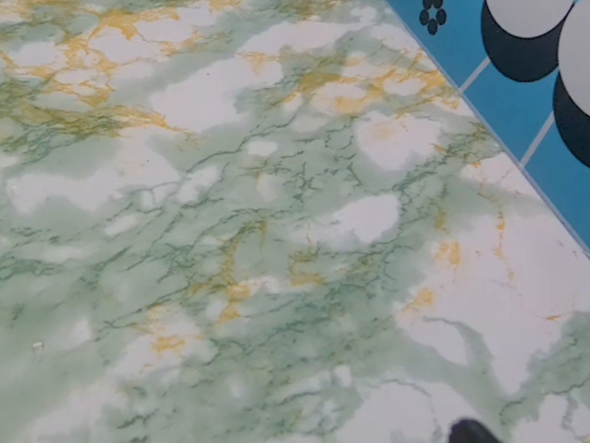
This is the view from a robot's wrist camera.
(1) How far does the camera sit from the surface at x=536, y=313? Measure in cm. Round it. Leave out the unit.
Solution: 30
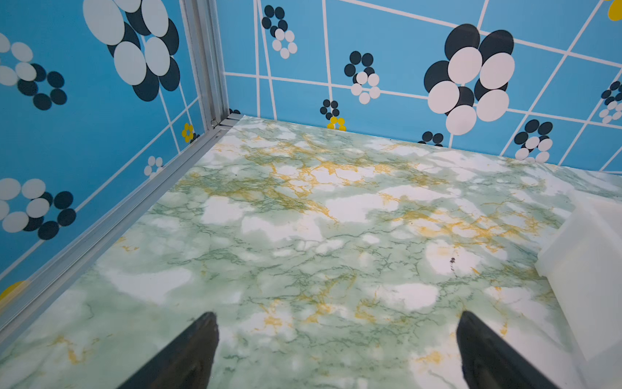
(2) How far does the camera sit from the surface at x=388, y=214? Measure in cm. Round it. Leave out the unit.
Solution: 29
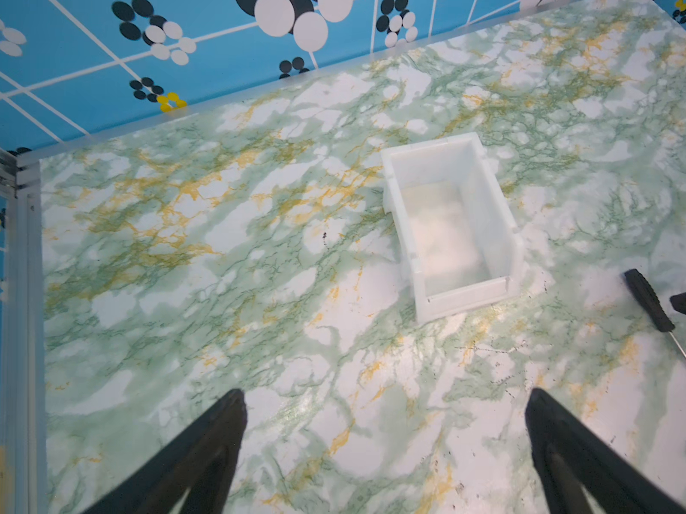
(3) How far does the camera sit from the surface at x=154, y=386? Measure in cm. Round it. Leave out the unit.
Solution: 34
